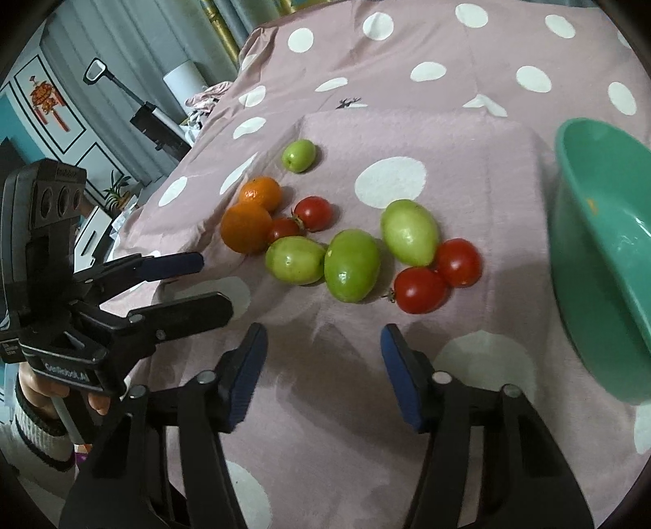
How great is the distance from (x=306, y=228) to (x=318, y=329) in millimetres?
82

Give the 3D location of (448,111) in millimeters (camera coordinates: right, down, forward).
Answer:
(128, -161, 202)

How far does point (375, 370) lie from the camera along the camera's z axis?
0.130 meters

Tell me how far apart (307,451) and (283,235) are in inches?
5.98

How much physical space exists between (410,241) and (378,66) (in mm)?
459

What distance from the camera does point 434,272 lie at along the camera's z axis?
0.437 ft

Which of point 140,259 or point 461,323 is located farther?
point 140,259

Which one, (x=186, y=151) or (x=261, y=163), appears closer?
(x=261, y=163)

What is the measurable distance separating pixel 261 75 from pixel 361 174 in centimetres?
50.3

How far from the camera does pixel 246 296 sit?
0.641 feet

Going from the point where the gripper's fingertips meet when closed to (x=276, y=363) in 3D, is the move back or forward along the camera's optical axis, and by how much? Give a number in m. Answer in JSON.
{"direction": "forward", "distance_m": 0.021}

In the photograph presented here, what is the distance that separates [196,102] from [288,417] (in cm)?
82.9

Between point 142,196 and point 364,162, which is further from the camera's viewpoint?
point 142,196

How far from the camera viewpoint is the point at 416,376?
76mm

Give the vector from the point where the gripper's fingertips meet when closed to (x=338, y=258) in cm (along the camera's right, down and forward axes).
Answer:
(0.6, -4.1, 1.8)

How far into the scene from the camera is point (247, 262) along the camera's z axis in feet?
0.713

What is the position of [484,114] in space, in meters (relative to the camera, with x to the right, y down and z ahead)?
(0.159, -0.153, 0.180)

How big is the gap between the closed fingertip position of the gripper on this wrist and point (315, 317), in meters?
0.037

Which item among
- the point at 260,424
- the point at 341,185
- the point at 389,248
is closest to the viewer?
the point at 260,424

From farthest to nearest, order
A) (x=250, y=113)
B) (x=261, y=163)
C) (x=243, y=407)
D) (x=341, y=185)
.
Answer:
1. (x=250, y=113)
2. (x=261, y=163)
3. (x=341, y=185)
4. (x=243, y=407)

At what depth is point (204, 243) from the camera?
0.229 m

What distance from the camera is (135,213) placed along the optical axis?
0.427 meters

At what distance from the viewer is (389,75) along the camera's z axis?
36.2 cm

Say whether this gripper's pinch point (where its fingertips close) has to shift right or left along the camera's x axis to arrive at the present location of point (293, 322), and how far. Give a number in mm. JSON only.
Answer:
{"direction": "left", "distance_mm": 24}

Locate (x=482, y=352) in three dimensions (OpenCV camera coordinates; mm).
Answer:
(77, 43, 101)

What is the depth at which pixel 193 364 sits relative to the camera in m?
0.153

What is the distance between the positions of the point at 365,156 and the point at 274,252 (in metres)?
0.150
